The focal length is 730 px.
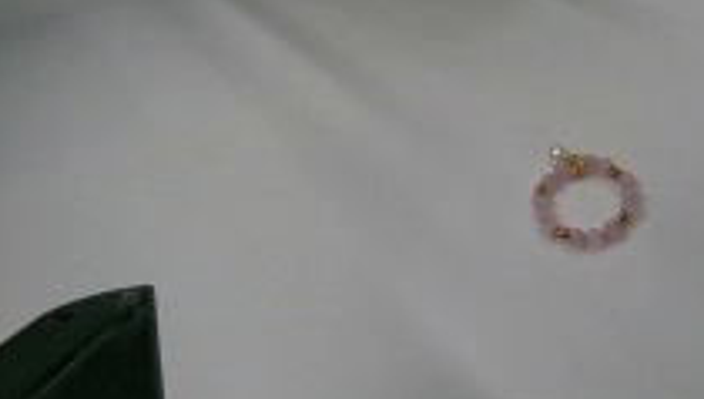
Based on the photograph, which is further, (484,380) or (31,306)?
(31,306)

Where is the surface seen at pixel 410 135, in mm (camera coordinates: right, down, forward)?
(18, -19, 221)

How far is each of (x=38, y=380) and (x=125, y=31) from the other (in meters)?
0.292

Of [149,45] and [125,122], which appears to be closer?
[125,122]

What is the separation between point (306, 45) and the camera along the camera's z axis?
0.895 ft

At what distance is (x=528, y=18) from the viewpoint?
0.233 meters

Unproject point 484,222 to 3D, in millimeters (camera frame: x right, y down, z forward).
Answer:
(35, 6, 189)

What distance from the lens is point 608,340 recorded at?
15.5cm

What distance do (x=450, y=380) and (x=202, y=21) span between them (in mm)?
204

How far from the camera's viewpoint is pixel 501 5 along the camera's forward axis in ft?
0.793

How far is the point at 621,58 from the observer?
0.206 meters

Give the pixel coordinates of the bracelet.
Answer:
(584, 202)

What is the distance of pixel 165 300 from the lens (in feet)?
0.721

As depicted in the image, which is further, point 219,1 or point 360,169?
point 219,1

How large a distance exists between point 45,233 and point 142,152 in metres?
0.043

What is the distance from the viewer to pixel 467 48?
0.773ft

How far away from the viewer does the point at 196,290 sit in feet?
0.712

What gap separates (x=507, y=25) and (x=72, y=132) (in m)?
0.173
